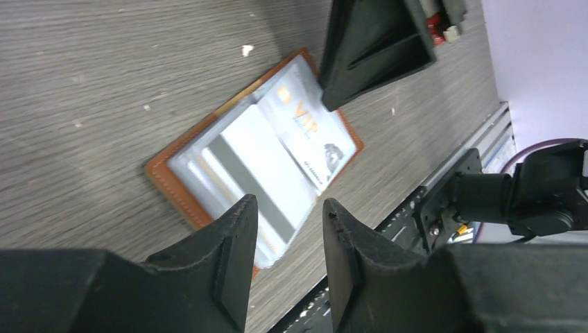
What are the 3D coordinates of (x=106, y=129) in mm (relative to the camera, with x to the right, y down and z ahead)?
(-98, -21, 156)

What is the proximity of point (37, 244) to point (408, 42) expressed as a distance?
0.229m

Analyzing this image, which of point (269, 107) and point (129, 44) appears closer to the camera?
point (129, 44)

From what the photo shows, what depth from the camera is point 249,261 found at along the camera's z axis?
11.9 cm

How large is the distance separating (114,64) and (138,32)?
2.4 cm

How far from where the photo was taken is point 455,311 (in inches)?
1.32

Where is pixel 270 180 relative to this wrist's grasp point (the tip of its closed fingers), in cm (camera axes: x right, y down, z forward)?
(-1.3, -1.0, 4.9)

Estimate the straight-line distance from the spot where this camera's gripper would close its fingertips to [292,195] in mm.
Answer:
61

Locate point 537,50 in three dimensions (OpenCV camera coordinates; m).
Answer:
(0.422, -0.203, 0.512)

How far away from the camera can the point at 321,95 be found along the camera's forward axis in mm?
217

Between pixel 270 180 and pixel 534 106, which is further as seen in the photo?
pixel 534 106

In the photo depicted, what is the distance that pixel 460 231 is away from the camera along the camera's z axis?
1.317ft

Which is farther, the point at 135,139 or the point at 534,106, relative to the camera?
the point at 534,106

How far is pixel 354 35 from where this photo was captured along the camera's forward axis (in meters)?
0.185

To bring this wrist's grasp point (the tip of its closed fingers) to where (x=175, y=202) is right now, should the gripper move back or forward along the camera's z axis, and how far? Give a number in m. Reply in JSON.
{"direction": "forward", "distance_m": 0.019}

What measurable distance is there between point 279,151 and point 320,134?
0.138 ft

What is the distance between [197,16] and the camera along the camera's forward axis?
0.189m

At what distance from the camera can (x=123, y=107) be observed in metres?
0.161

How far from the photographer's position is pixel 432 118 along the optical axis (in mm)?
385

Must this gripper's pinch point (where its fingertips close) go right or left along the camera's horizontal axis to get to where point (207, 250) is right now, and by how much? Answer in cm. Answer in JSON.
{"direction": "left", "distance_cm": 2.1}

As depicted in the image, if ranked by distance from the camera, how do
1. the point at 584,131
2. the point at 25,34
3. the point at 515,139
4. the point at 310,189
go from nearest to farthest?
the point at 25,34 < the point at 310,189 < the point at 584,131 < the point at 515,139

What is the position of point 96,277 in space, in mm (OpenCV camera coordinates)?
(-22, 12, 33)

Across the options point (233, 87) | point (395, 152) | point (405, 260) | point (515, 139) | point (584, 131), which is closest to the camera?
point (405, 260)

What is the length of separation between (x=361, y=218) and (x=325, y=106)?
0.396ft

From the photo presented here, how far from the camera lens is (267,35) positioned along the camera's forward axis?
22.4 cm

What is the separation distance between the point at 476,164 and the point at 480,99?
0.124 meters

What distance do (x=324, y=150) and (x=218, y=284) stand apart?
177mm
